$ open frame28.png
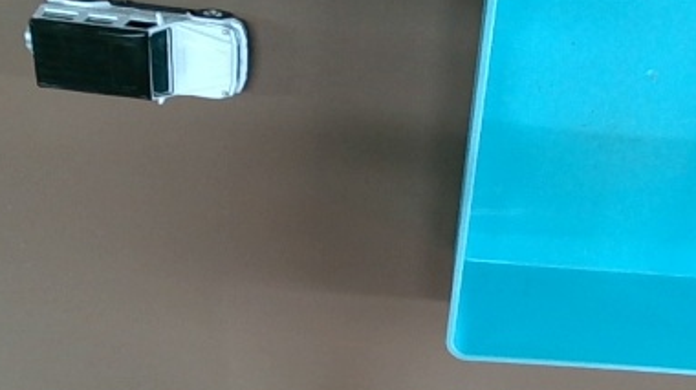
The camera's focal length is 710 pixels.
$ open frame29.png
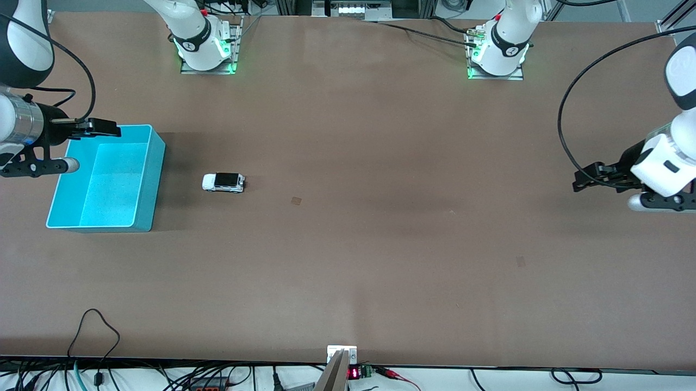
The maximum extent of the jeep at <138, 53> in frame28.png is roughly thirteen centimetres.
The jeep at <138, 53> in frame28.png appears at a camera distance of forty-one centimetres.
